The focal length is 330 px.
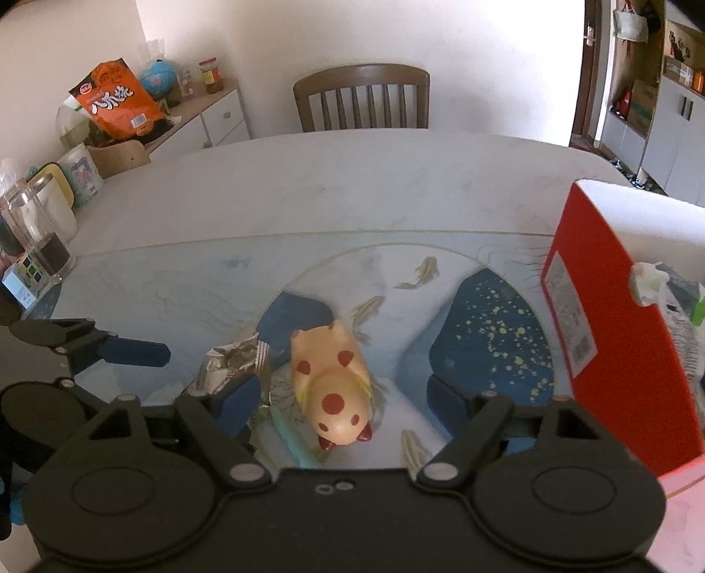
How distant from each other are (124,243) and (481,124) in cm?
120.4

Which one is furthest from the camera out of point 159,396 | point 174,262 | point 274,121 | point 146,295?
point 274,121

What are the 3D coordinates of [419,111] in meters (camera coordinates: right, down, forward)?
(0.257, -0.661, 0.984)

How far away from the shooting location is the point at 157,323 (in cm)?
29.5

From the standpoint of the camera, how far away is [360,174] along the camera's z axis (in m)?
0.425

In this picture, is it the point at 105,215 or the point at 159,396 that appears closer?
the point at 159,396

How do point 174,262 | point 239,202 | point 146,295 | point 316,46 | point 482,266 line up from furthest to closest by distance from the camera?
point 316,46 → point 239,202 → point 174,262 → point 146,295 → point 482,266

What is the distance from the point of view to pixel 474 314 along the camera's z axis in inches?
10.27

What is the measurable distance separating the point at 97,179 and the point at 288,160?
1.699 feet

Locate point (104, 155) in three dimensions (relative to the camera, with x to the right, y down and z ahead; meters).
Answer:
(-0.598, -0.363, 0.594)

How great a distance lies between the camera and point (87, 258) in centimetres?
40.5

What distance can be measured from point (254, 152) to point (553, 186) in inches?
19.36

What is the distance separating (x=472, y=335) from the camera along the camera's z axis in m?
0.248

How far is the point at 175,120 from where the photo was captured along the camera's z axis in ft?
2.304

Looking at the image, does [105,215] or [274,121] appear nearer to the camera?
[105,215]

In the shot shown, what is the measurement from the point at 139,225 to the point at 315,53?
2.987 ft

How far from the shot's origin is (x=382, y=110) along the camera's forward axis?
1.022 metres

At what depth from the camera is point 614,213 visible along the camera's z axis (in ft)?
0.661

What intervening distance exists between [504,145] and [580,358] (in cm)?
41.6

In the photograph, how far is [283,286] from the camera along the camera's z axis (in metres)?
0.307

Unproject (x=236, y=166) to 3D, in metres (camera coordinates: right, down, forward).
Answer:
(-0.184, -0.229, 0.502)

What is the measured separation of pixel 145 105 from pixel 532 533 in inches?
34.98

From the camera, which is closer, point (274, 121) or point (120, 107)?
point (120, 107)
